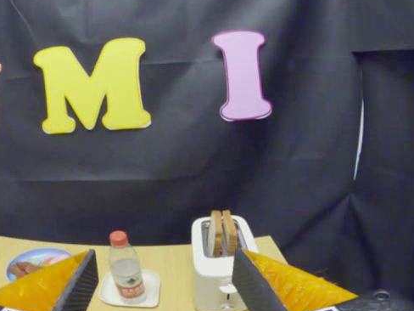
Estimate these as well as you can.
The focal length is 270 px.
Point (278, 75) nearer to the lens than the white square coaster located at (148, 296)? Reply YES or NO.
NO
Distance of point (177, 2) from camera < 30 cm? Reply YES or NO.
NO
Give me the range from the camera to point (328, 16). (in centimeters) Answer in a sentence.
The estimated depth of point (328, 16) from the camera is 71.7 cm.
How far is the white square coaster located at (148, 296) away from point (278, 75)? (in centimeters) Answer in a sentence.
The distance from the white square coaster located at (148, 296) to point (278, 75) is 76.9 cm.
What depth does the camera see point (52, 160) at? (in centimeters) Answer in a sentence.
The distance between the camera and point (52, 160) comes out to 74.9 cm.
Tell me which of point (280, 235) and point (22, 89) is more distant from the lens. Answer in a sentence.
Checking point (280, 235) against point (22, 89), the farther from the camera turns out to be point (280, 235).
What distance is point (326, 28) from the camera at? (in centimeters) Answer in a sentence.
From the viewpoint of this photo, point (326, 28) is 73.2 cm away.
